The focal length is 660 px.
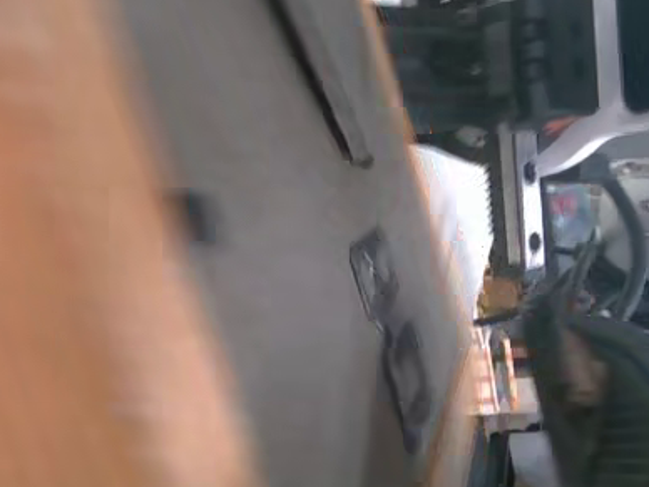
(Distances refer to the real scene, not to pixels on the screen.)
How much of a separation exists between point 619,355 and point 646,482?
0.014 meters

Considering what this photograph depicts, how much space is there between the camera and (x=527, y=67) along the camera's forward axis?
0.596 ft

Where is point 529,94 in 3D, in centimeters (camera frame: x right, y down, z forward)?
(5.4, -4.0, 18.3)

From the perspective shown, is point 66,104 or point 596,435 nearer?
point 66,104

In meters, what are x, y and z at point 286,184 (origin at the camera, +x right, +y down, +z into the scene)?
(-0.005, -0.008, 0.089)

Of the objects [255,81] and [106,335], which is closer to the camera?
[106,335]

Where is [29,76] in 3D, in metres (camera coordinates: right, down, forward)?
(-0.024, -0.014, 0.052)

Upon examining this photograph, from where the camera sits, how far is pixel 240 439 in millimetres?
56

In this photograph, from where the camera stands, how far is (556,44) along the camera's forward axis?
7.19 inches

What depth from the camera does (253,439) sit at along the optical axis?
6.6cm

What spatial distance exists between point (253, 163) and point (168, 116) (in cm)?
1.7

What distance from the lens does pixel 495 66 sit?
7.22 inches

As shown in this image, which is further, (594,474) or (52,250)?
(594,474)

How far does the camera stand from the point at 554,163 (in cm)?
20.0

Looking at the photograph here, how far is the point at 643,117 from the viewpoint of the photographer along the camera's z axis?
0.177m

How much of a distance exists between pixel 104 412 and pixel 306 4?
7.7 cm

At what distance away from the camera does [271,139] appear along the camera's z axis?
0.293ft

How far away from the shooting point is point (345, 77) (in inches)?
4.58

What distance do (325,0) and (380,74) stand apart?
2.8cm

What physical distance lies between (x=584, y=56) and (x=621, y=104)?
0.016 metres
